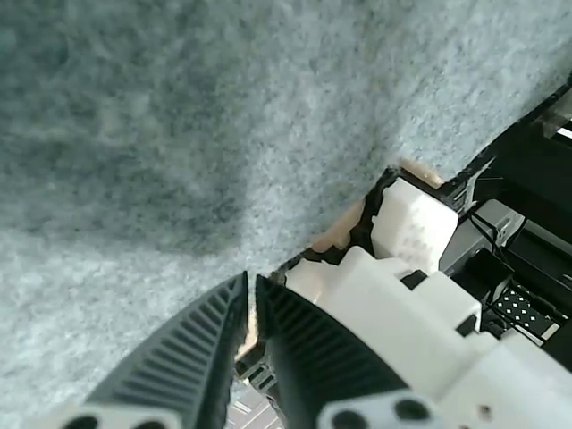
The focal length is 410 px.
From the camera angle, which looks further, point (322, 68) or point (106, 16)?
point (322, 68)

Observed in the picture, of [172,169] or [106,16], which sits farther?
[172,169]

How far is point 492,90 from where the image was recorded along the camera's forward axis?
0.195 meters

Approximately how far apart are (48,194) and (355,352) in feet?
0.252

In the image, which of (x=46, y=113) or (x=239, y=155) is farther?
(x=239, y=155)

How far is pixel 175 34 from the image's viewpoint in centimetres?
8.2

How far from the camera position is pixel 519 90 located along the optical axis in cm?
21.6

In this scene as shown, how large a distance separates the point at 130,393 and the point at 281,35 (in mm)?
87

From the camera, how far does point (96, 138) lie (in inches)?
3.40

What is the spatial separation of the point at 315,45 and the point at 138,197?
60 millimetres

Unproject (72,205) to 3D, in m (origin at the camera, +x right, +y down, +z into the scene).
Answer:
(-0.047, -0.002, 0.094)

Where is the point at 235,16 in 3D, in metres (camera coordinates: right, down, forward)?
(-0.009, -0.042, 0.088)

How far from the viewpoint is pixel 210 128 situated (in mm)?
103

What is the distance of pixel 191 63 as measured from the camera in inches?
3.49

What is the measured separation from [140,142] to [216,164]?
24 millimetres

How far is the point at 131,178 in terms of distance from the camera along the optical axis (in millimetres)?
99

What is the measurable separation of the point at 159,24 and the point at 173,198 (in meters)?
0.046

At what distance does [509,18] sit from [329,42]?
0.098 meters

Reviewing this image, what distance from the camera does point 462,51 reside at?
0.154 m

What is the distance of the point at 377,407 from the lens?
0.076 meters

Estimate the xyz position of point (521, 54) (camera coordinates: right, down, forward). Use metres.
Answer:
(0.113, -0.073, 0.189)
